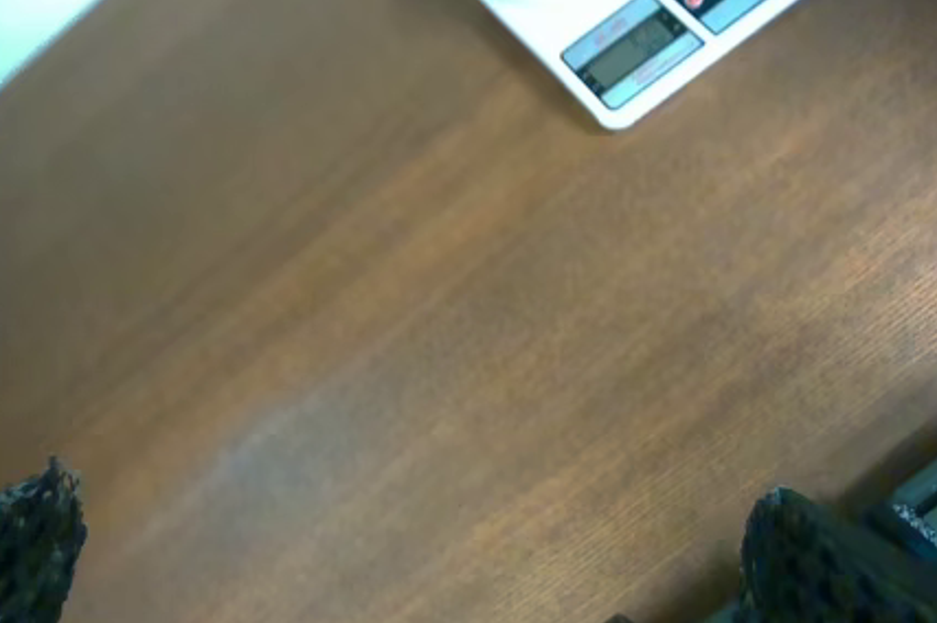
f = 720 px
Could you work out how far sideways the hand needs to shift to line up with the scale at 630,5?
A: right by 12.6 cm
B: left by 12.6 cm
A
Tell me whether the scale at 630,5 is above or below the gripper axis in the wrist view, and how far.
A: down by 2.6 cm
B: up by 2.6 cm
B
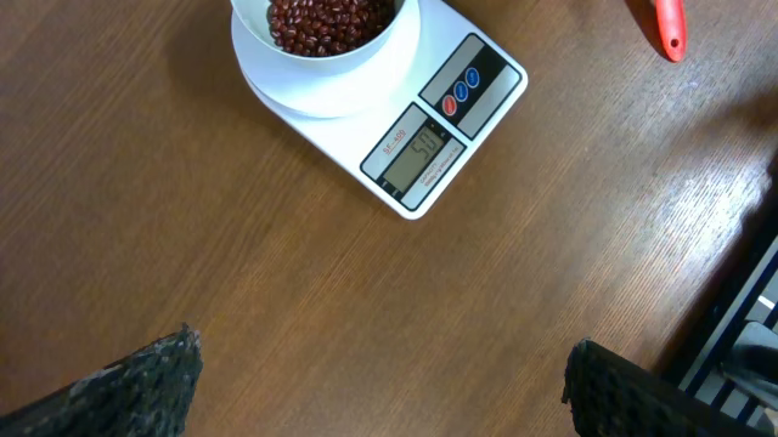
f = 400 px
Could you work out how far sideways the hand needs to shift to line up with the scale at 401,115, in cm?
right by 0.9 cm
Tell me whether the bowl at 258,23 is above or below the gripper axis in the wrist view, and how far.
A: down by 7.4 cm
B: up by 7.4 cm
B
